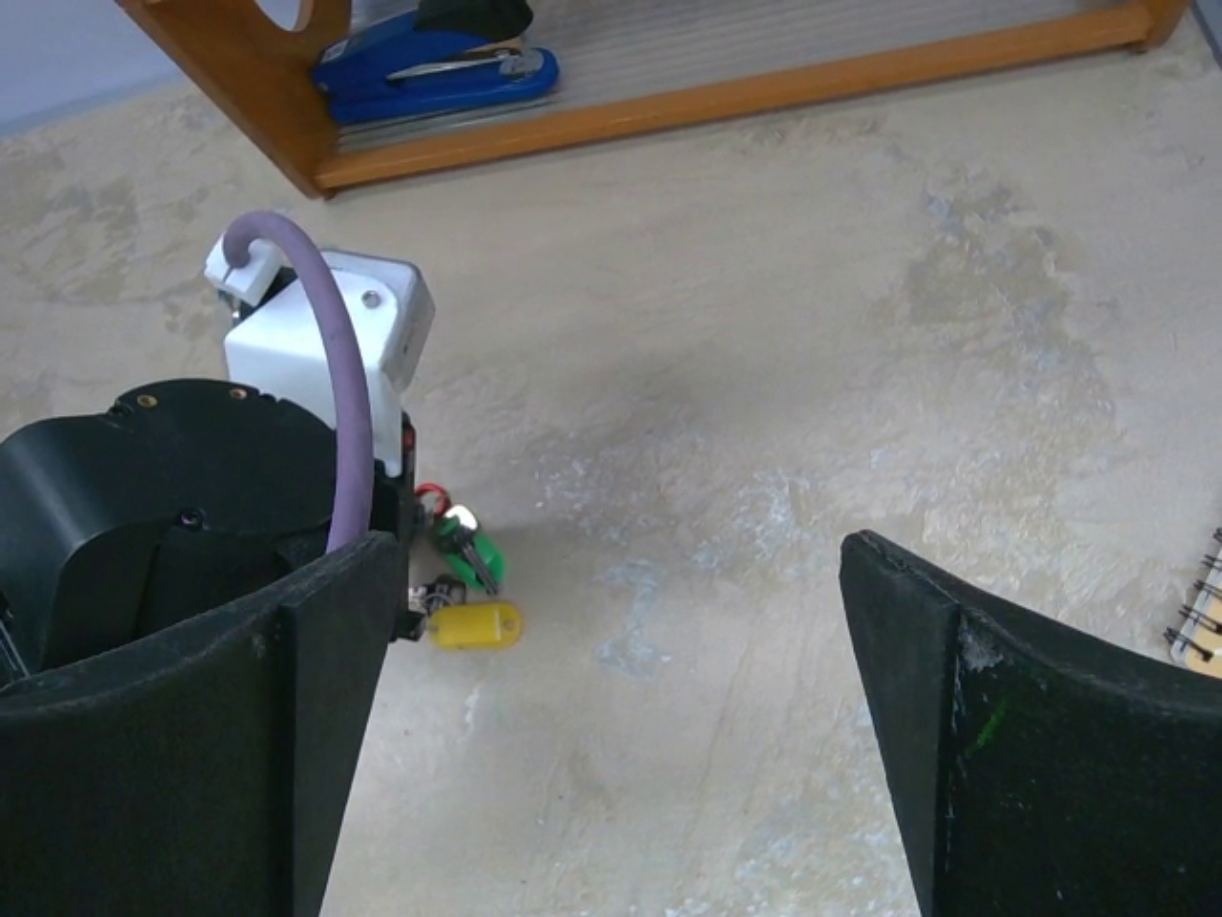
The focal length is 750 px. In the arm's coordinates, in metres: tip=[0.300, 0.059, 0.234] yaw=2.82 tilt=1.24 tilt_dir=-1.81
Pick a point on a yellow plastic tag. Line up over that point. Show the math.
Yellow plastic tag: pixel (489, 625)
Going straight down, the gripper lands at: (728, 655)
Gap right in the image ≈ -0.116 m
Gap up in the image ≈ 0.017 m
Image right, in the arm's axes = (cos(yaw), sin(yaw)) = (cos(2.82), sin(2.82)) = (-0.949, 0.316)
Image up, in the arm's axes = (-sin(yaw), cos(yaw)) = (-0.316, -0.949)
Move = gap right × image right + gap up × image up = -0.116 × (-0.949, 0.316) + 0.017 × (-0.316, -0.949) = (0.105, -0.053) m
New position = tip + move = (0.300, 0.059) + (0.105, -0.053) = (0.405, 0.006) m
Distance to move = √(0.105² + (-0.053)²) = 0.118 m
Lined up before the move (within 0.02 m)? 0.118 ≥ 0.02, so no
